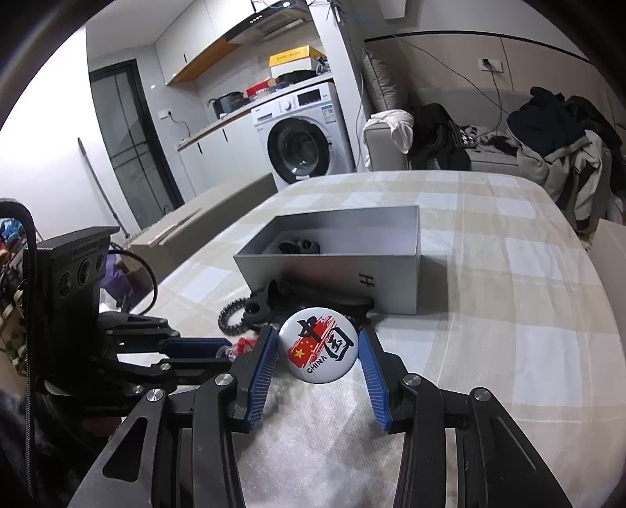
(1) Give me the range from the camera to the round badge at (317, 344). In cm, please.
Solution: About 12 centimeters.
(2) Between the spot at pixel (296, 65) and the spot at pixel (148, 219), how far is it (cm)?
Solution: The distance is about 187 centimeters.
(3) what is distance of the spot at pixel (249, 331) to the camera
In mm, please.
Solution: Roughly 240 millimeters.
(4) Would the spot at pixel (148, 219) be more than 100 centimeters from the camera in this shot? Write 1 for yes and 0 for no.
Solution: 1
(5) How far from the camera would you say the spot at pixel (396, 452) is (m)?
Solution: About 0.11 meters from the camera.
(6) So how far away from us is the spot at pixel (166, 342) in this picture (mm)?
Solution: Roughly 153 millimeters from the viewpoint.
